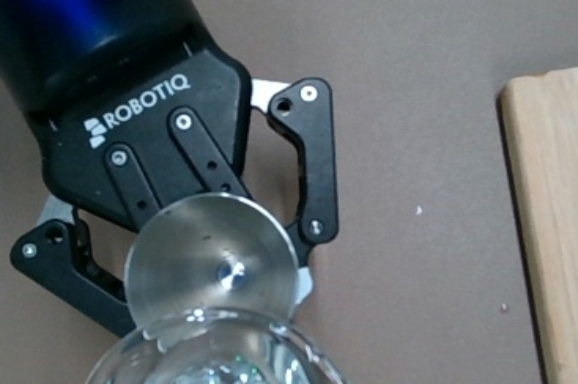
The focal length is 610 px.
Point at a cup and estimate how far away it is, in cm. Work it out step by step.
Pixel: (211, 274)
Edges: (128, 261), (295, 254)
Span in the image = sqrt((295 - 128)**2 + (261 - 254)**2) = 167 px
Physical span ~ 4.3 cm
Depth = focal length * physical span / span in the image = 610 * 4.3 / 167 = 15.7 cm
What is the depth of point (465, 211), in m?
0.28
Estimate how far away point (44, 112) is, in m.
0.16
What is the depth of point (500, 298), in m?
0.28
